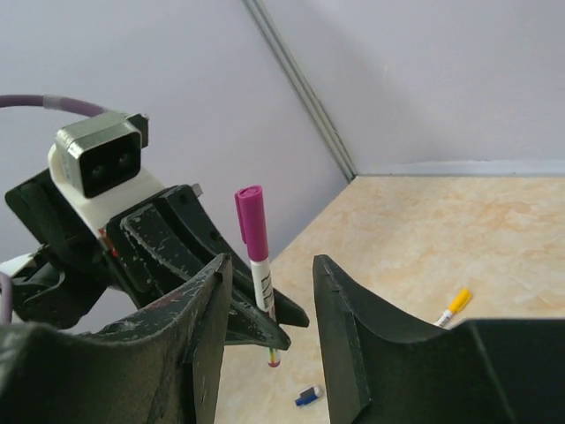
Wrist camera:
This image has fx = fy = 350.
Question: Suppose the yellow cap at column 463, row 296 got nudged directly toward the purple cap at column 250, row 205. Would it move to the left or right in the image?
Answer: left

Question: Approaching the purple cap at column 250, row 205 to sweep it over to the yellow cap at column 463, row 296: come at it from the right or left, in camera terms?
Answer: left

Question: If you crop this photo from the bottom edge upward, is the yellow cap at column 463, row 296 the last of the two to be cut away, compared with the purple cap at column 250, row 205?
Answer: no

